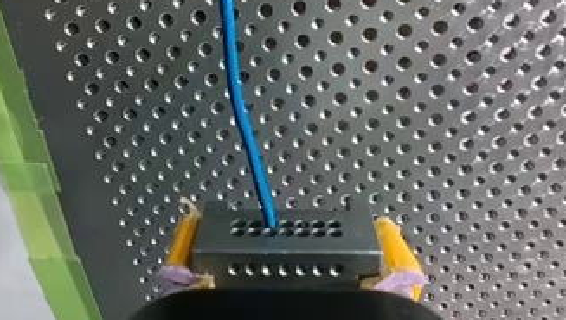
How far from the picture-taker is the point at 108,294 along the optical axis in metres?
0.442

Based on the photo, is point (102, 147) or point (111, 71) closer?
point (111, 71)

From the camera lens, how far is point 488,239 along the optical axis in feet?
1.259

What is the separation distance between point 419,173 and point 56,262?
0.296 meters

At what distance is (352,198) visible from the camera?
37.2 centimetres

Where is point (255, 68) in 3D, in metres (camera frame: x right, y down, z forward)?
(-0.017, -0.057, 0.324)

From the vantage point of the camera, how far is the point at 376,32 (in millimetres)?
309

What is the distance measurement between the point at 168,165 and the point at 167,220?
0.049 m

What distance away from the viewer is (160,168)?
36.9 centimetres

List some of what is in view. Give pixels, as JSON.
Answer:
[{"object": "connector", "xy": [284, 258]}]

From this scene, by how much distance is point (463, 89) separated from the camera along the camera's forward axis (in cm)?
32.2

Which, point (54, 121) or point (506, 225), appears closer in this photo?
point (54, 121)

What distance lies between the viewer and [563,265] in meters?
0.390

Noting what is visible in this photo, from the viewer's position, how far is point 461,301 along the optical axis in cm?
41.7

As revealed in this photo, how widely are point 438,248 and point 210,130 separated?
0.190 metres

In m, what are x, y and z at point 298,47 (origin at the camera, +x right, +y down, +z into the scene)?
(0.009, -0.068, 0.316)

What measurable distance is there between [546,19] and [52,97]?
309mm

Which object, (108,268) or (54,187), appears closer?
(54,187)
